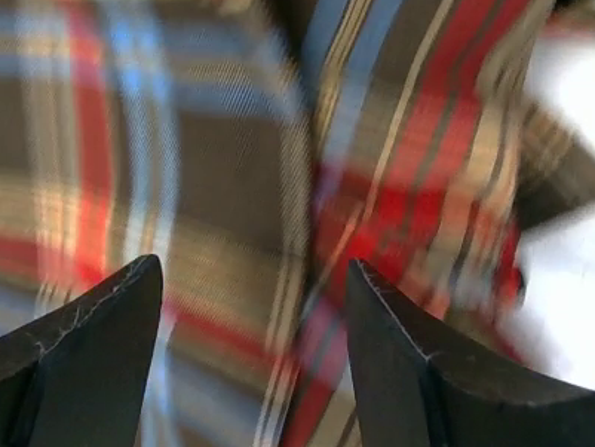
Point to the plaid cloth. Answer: (230, 67)
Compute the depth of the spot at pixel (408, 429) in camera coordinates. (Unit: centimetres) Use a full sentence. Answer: The estimated depth of the spot at pixel (408, 429) from the camera is 8.2 cm.
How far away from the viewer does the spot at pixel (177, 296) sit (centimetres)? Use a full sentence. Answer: The spot at pixel (177, 296) sits 18.9 cm from the camera.
